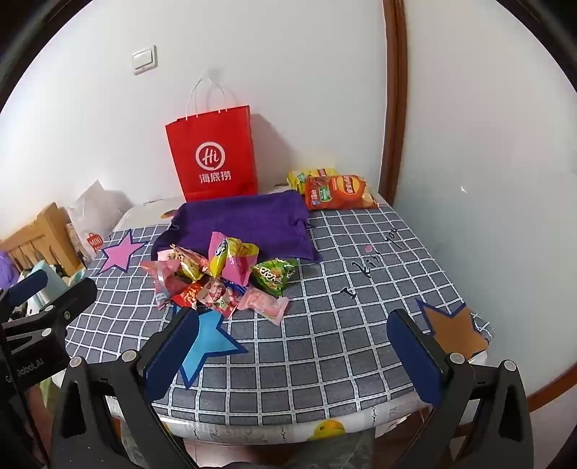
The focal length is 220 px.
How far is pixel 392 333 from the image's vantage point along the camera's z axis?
97mm

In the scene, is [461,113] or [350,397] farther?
[461,113]

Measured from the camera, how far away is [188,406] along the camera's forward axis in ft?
0.719

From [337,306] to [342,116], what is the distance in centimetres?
60.1

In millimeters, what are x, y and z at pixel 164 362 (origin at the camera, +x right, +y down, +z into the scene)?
(-50, 45, 66)

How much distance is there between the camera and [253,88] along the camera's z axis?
53.8 cm

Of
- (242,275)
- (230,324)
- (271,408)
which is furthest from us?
(242,275)

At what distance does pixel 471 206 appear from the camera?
406 mm

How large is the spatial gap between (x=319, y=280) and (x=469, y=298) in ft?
1.380

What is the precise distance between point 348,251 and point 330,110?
18.69 inches

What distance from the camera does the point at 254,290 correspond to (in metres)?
0.370

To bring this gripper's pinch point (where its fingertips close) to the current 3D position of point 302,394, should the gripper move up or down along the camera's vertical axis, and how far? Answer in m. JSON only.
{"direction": "down", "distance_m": 0.162}

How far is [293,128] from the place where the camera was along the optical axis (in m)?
0.642

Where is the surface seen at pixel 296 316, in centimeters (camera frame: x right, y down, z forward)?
(0.5, 11.4, 34.4)

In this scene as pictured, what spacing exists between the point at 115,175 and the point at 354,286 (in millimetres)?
879

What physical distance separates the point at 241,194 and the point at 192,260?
30.7 centimetres

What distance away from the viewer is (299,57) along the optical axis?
488mm

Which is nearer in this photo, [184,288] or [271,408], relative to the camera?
[271,408]

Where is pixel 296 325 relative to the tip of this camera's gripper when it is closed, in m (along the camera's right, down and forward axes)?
(0.004, 0.089, 0.201)

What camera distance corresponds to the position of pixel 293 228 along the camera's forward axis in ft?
1.711

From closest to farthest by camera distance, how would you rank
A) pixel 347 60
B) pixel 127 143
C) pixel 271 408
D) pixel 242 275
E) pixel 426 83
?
pixel 271 408 → pixel 242 275 → pixel 426 83 → pixel 347 60 → pixel 127 143

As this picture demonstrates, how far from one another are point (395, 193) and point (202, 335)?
788 millimetres

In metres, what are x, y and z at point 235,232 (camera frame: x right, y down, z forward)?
(-0.138, -0.030, 0.520)

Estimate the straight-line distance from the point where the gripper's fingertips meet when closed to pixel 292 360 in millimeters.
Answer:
204

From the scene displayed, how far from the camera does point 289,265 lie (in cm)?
36.2

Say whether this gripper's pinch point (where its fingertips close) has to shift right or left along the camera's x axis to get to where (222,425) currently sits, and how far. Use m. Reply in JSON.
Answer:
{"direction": "left", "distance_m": 0.093}

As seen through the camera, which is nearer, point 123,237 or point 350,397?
point 350,397
